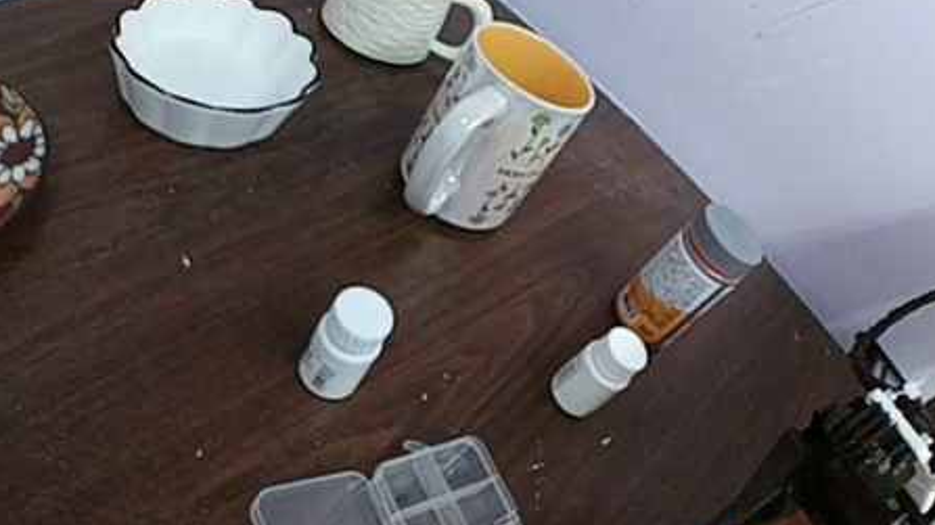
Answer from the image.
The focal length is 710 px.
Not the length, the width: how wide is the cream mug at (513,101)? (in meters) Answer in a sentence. The physical width of the cream mug at (513,101) comes out to 0.084 m.
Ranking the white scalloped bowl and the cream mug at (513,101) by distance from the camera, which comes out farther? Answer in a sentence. Seen from the camera, of the white scalloped bowl and the cream mug at (513,101) the further one is the white scalloped bowl.
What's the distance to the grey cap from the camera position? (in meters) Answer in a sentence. The scene depth at the grey cap is 0.422 m.
